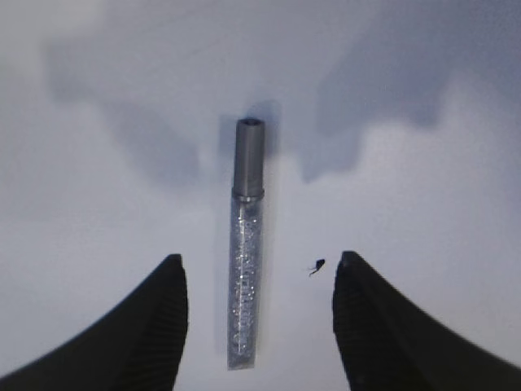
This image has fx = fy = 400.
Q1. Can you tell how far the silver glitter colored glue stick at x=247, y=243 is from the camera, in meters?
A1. approx. 0.175 meters

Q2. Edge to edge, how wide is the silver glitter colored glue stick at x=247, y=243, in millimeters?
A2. approx. 14 millimeters

